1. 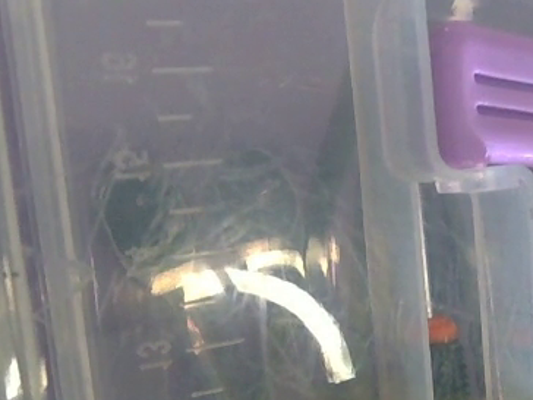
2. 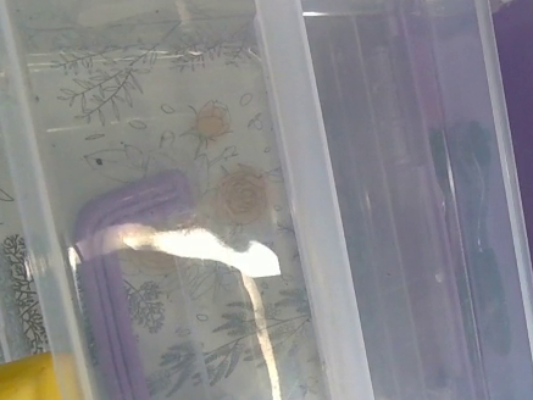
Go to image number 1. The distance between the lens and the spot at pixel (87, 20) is 12.3 cm.
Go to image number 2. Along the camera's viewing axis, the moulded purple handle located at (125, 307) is 21.4 cm out.
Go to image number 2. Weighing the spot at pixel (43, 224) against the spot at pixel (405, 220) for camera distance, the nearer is the spot at pixel (43, 224).
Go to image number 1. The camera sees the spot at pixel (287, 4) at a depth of 13.6 cm.
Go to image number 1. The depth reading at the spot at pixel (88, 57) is 12.2 cm.
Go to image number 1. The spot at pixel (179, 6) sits 12.9 cm from the camera.
